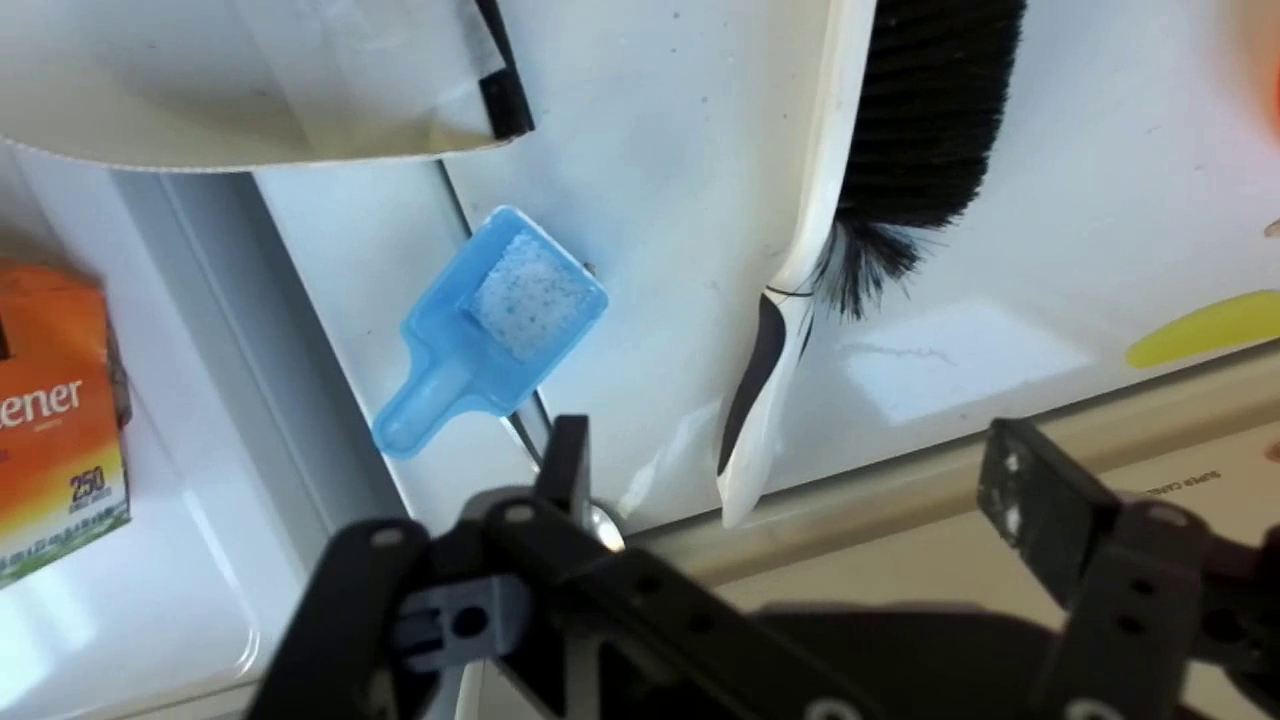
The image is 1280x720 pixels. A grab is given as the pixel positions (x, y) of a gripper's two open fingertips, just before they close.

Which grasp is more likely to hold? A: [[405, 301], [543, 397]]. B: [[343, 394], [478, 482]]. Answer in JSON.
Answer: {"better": "A", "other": "off_balance"}

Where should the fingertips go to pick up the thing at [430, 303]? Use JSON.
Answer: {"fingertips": [[410, 278], [551, 397]]}

